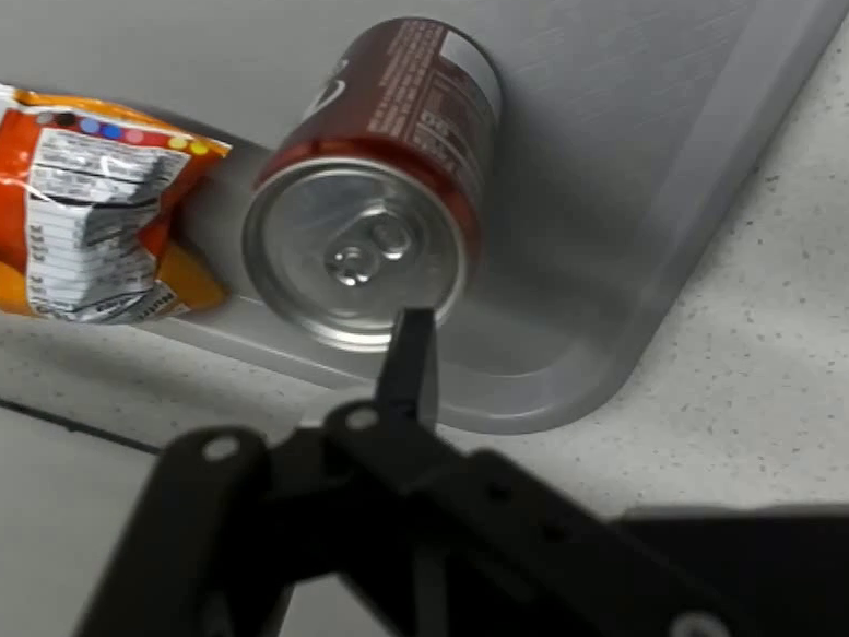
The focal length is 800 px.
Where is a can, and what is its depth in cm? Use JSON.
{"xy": [407, 122], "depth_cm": 19.0}
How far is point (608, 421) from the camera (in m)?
0.354
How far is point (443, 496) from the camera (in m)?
0.089
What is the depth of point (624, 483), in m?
0.374
